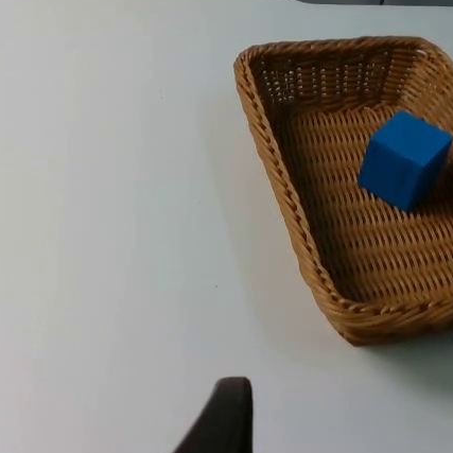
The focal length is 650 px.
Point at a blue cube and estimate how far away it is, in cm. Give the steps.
Pixel: (406, 153)
Edges: (383, 199), (422, 121)
Apparent size = √((422 − 383)² + (199 − 121)²) = 87 px
True size ≈ 6.9 cm
Depth = focal length × true size ÷ apparent size = 650 × 6.9 ÷ 87 = 51.6 cm
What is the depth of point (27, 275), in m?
0.474
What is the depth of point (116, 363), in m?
0.436
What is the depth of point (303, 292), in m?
0.488
